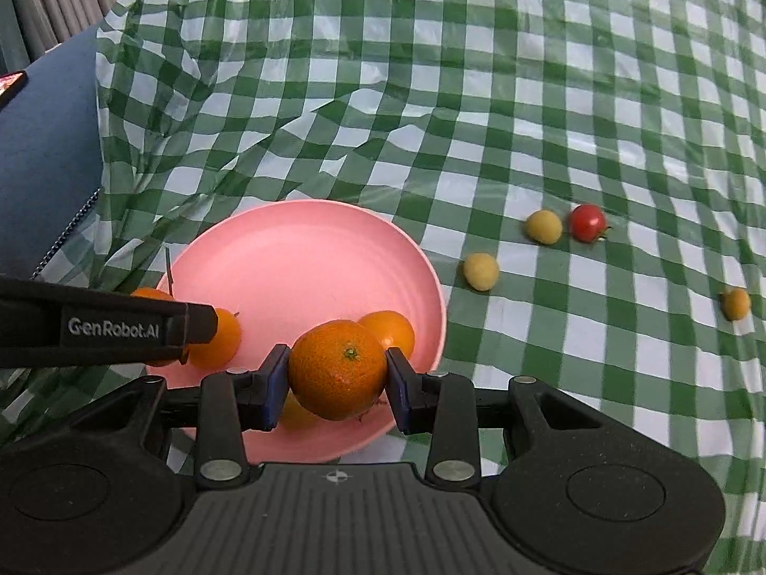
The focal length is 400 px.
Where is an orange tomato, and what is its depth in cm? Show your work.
Pixel: (394, 332)
Opposite edges: (374, 312), (412, 352)
Size in the image = sqrt((412 - 374)^2 + (352 - 312)^2) = 55 px
Actual size: about 3.2 cm
Depth = focal length * actual size / size in the image = 400 * 3.2 / 55 = 23.3 cm
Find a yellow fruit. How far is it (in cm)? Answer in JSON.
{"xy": [479, 267], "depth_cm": 26.6}
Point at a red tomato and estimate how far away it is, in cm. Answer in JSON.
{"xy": [587, 224], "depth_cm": 27.2}
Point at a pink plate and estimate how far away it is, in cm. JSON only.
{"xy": [299, 264], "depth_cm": 29.0}
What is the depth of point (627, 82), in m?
0.33
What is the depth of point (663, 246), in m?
0.27
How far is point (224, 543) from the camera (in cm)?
4.0
